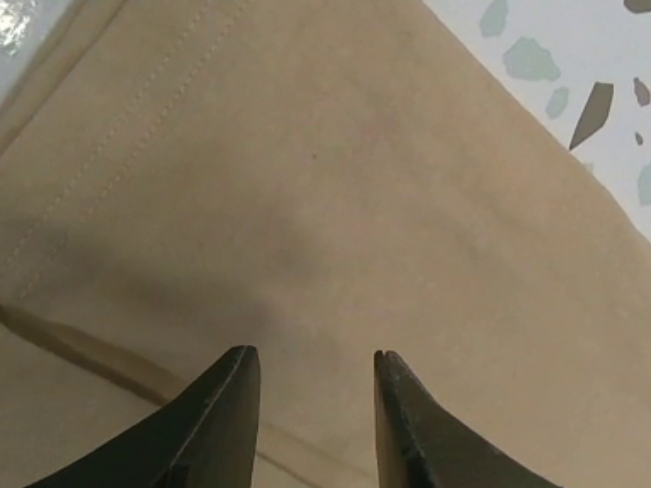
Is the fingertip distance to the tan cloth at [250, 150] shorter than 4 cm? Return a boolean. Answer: False
